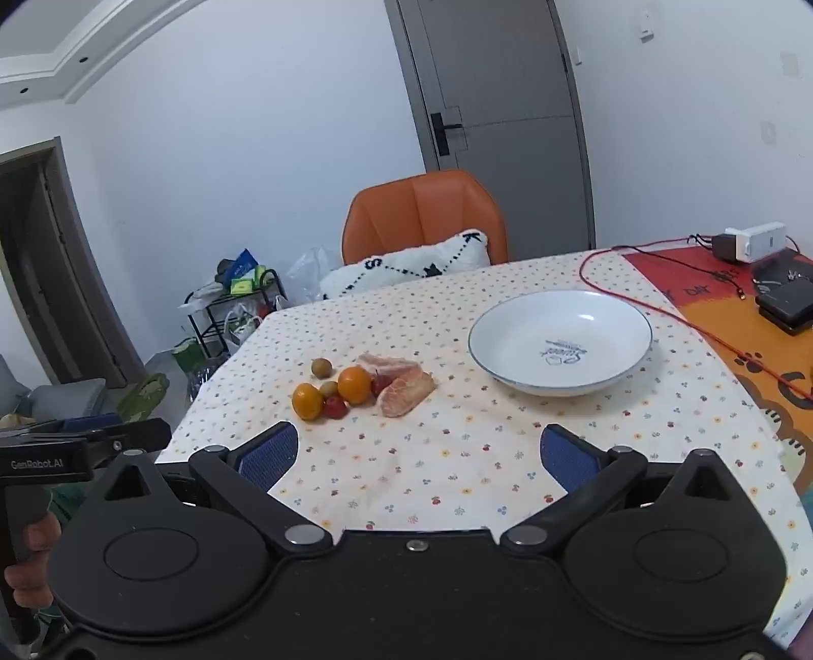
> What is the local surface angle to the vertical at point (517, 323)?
50 deg
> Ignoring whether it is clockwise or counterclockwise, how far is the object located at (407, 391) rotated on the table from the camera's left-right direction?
41 deg
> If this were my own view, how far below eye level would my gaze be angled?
26 deg
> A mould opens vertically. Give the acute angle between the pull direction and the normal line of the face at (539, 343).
3 deg
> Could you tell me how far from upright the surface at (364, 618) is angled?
67 deg
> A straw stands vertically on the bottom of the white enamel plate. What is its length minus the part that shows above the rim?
3.2 cm
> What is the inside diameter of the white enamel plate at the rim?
19.4 cm
